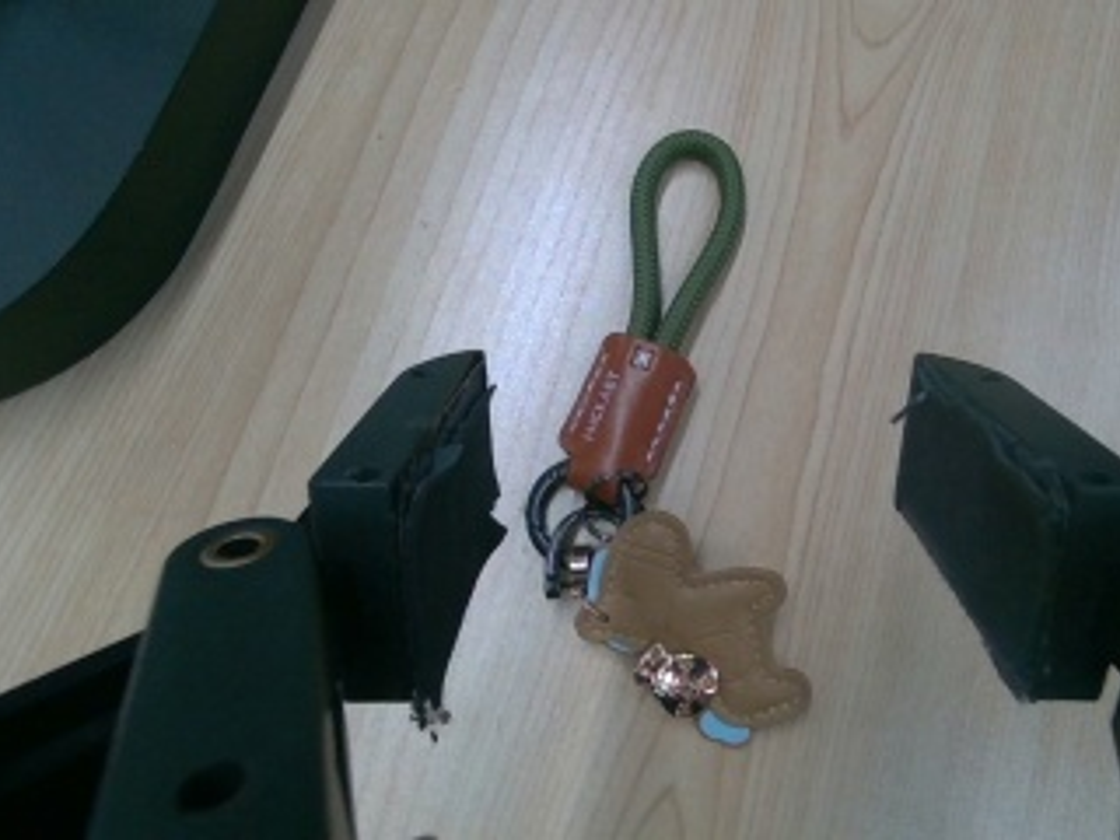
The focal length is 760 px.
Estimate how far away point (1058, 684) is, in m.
0.08
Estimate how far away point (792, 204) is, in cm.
21.1
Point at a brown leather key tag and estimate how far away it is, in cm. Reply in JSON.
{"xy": [621, 421], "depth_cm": 18.5}
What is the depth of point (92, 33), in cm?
22.4
